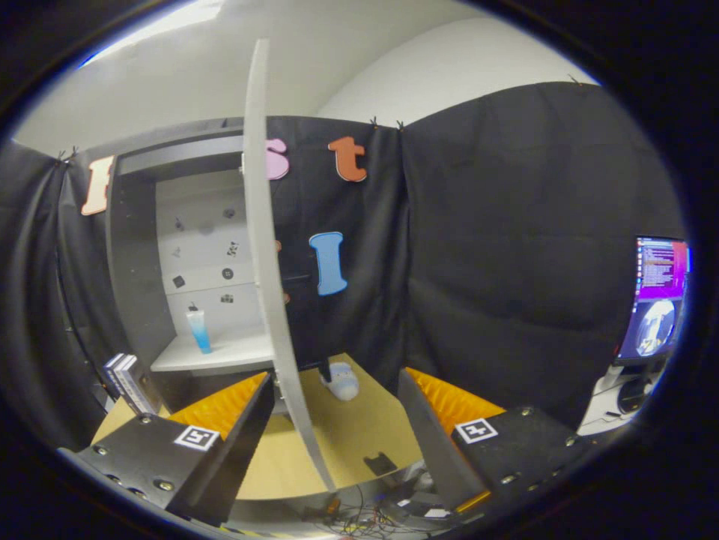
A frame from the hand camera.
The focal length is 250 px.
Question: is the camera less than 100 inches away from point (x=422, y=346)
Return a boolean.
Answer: true

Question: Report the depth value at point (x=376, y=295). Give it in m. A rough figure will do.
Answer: The depth is 1.24 metres.

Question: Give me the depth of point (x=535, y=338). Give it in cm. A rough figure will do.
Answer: About 73 centimetres.

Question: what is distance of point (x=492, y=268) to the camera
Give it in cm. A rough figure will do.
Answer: It's 90 centimetres away.

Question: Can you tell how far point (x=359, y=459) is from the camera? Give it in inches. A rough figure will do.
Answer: Depth: 19 inches.

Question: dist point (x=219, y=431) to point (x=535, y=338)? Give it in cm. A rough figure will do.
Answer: Straight line: 101 centimetres.

